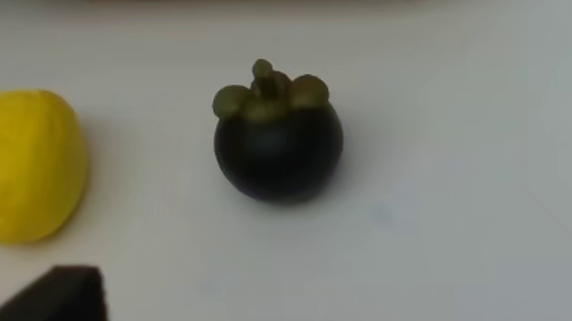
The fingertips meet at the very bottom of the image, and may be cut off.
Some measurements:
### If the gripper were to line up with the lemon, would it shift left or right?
left

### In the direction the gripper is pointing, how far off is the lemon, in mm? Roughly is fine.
277

